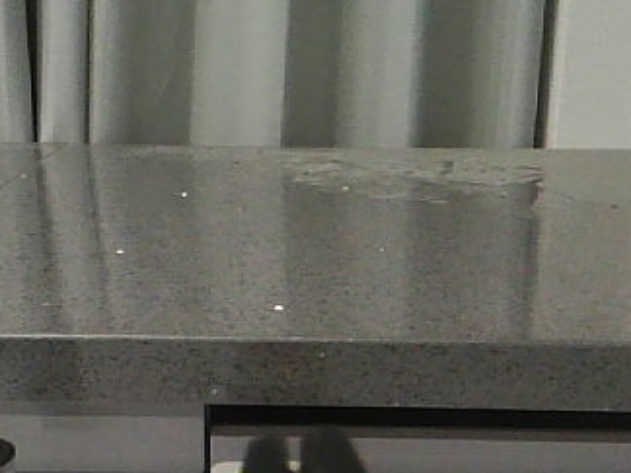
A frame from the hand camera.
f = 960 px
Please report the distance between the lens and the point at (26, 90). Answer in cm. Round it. Around 108 cm.
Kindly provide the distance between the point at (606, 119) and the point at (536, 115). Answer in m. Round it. That's roughly 0.08 m.
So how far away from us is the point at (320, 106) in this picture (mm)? About 1146 mm.
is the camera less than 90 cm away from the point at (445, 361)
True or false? true
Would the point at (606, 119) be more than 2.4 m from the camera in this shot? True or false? false
